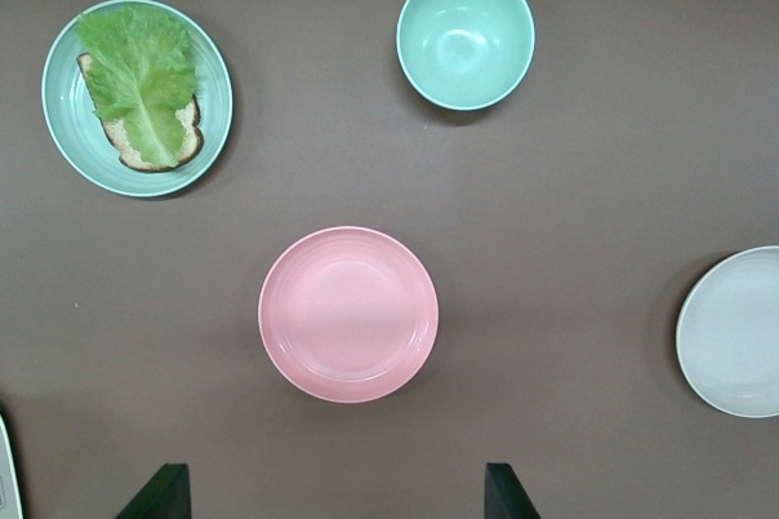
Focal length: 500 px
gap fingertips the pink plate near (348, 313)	16.2 in
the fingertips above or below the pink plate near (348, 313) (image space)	below
